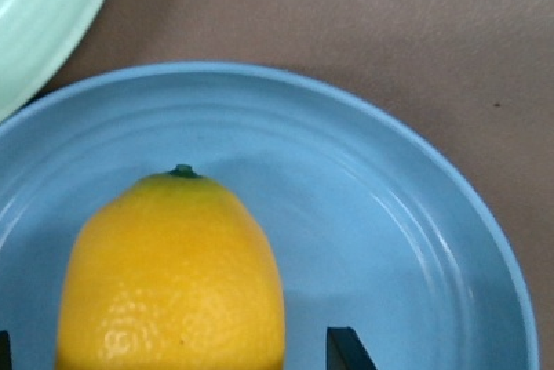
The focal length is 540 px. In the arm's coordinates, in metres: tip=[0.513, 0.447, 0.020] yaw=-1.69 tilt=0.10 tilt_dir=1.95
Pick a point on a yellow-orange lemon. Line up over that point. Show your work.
Yellow-orange lemon: at (171, 309)
Spot straight below the gripper: (169, 338)
Offset right in the picture ≈ 0.006 m
Offset up in the picture ≈ 0.027 m
Picture right, in the arm's axes = (cos(yaw), sin(yaw)) = (cos(-1.69), sin(-1.69)) = (-0.119, -0.993)
Picture up, in the arm's axes = (-sin(yaw), cos(yaw)) = (0.993, -0.119)
Move = offset right × picture right + offset up × picture up = 0.006 × (-0.119, -0.993) + 0.027 × (0.993, -0.119) = (0.026, -0.009) m
Goal = tip + move = (0.513, 0.447) + (0.026, -0.009) = (0.539, 0.438) m
Length of the move = √(0.026² + (-0.009)²) = 0.028 m
Lined up before moving (within 0.02 m)? 0.028 ≥ 0.02, so no
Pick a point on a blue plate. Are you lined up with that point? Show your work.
Blue plate: at (408, 227)
Spot straight below the gripper: (169, 338)
Offset right in the picture ≈ 0.074 m
Offset up in the picture ≈ 0.033 m
Picture right, in the arm's axes = (cos(yaw), sin(yaw)) = (cos(-1.69), sin(-1.69)) = (-0.119, -0.993)
Picture up, in the arm's axes = (-sin(yaw), cos(yaw)) = (0.993, -0.119)
Move = offset right × picture right + offset up × picture up = 0.074 × (-0.119, -0.993) + 0.033 × (0.993, -0.119) = (0.024, -0.077) m
Goal = tip + move = (0.513, 0.447) + (0.024, -0.077) = (0.537, 0.370) m
Length of the move = √(0.024² + (-0.077)²) = 0.081 m
Lined up (within 0.02 m)? 0.081 ≥ 0.02, so no
